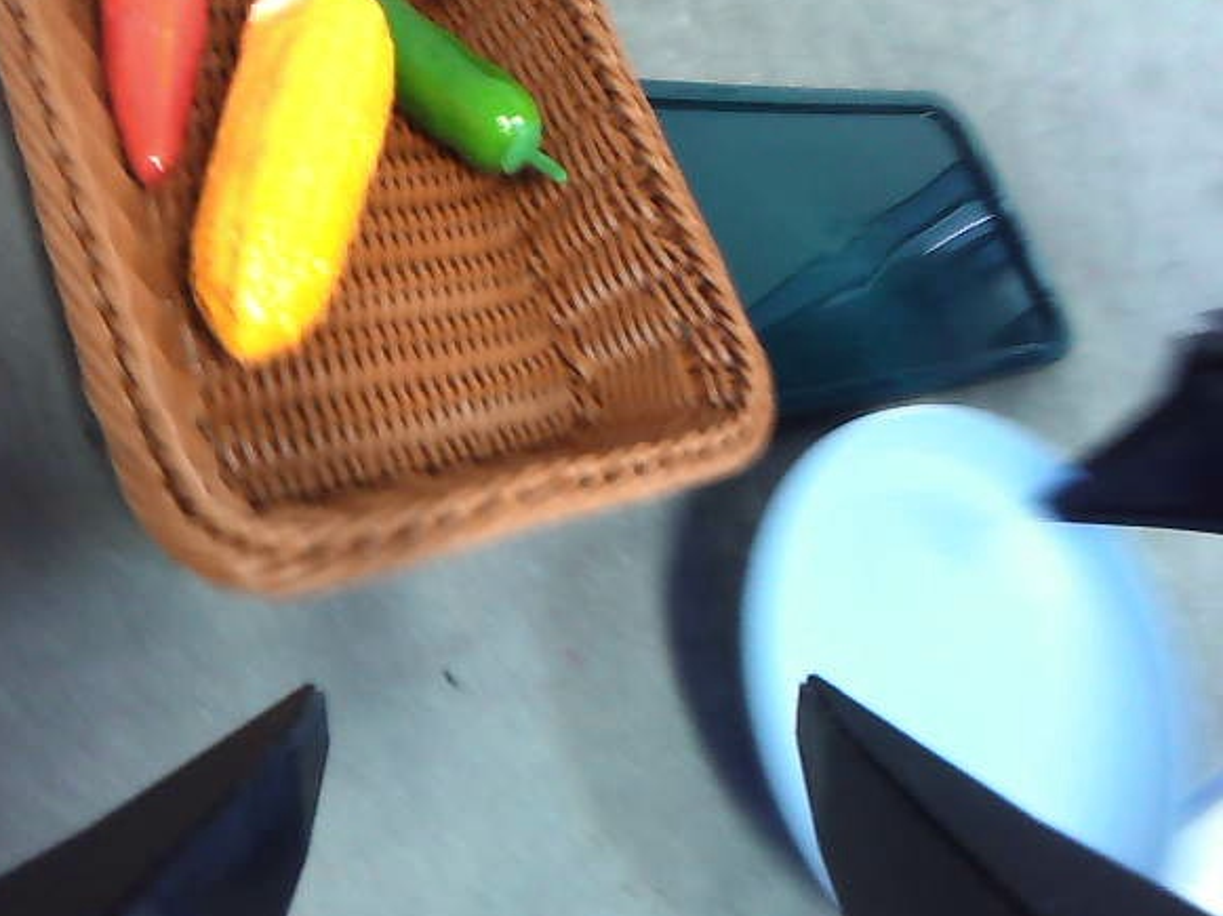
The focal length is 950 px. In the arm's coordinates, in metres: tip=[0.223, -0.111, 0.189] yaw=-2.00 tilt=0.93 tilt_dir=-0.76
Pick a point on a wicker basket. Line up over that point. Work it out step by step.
Wicker basket: at (447, 500)
Spot straight below the gripper: (317, 864)
Error right in the picture: about 0.009 m
Error up in the picture: about 0.080 m
Picture right, in the arm's axes = (cos(yaw), sin(yaw)) = (cos(-2.00), sin(-2.00)) = (-0.416, -0.909)
Picture up, in the arm's axes = (-sin(yaw), cos(yaw)) = (0.909, -0.416)
Move = error right * picture right + error up * picture up = 0.009 * (-0.416, -0.909) + 0.080 * (0.909, -0.416) = (0.069, -0.041) m
Target = tip + move = (0.223, -0.111) + (0.069, -0.041) = (0.292, -0.152) m
Length of the move = sqrt(0.069^2 + (-0.041)^2) = 0.080 m
Already lined up (within 0.02 m)? 0.080 >= 0.02, so no
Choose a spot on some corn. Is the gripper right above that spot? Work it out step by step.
Corn: at (293, 161)
Spot straight below the gripper: (317, 864)
Error right in the picture: about -0.042 m
Error up in the picture: about 0.176 m
Picture right, in the arm's axes = (cos(yaw), sin(yaw)) = (cos(-2.00), sin(-2.00)) = (-0.416, -0.909)
Picture up, in the arm's axes = (-sin(yaw), cos(yaw)) = (0.909, -0.416)
Move = error right * picture right + error up * picture up = -0.042 * (-0.416, -0.909) + 0.176 * (0.909, -0.416) = (0.177, -0.035) m
Target = tip + move = (0.223, -0.111) + (0.177, -0.035) = (0.400, -0.146) m
Length of the move = sqrt(0.177^2 + (-0.035)^2) = 0.180 m
Lined up (within 0.02 m)? 0.180 >= 0.02, so no
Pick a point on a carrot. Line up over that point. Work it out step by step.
Carrot: at (152, 57)
Spot straight below the gripper: (317, 864)
Error right in the picture: about -0.086 m
Error up in the picture: about 0.217 m
Picture right, in the arm's axes = (cos(yaw), sin(yaw)) = (cos(-2.00), sin(-2.00)) = (-0.416, -0.909)
Picture up, in the arm's axes = (-sin(yaw), cos(yaw)) = (0.909, -0.416)
Move = error right * picture right + error up * picture up = -0.086 * (-0.416, -0.909) + 0.217 * (0.909, -0.416) = (0.233, -0.012) m
Target = tip + move = (0.223, -0.111) + (0.233, -0.012) = (0.456, -0.123) m
Length of the move = sqrt(0.233^2 + (-0.012)^2) = 0.233 m
Already lined up (within 0.02 m)? 0.233 >= 0.02, so no
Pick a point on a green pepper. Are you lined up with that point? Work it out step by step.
Green pepper: at (455, 87)
Spot straight below the gripper: (317, 864)
Error right in the picture: about 0.007 m
Error up in the picture: about 0.245 m
Picture right, in the arm's axes = (cos(yaw), sin(yaw)) = (cos(-2.00), sin(-2.00)) = (-0.416, -0.909)
Picture up, in the arm's axes = (-sin(yaw), cos(yaw)) = (0.909, -0.416)
Move = error right * picture right + error up * picture up = 0.007 * (-0.416, -0.909) + 0.245 * (0.909, -0.416) = (0.220, -0.108) m
Target = tip + move = (0.223, -0.111) + (0.220, -0.108) = (0.443, -0.219) m
Length of the move = sqrt(0.220^2 + (-0.108)^2) = 0.245 m
Lined up (within 0.02 m)? 0.245 >= 0.02, so no
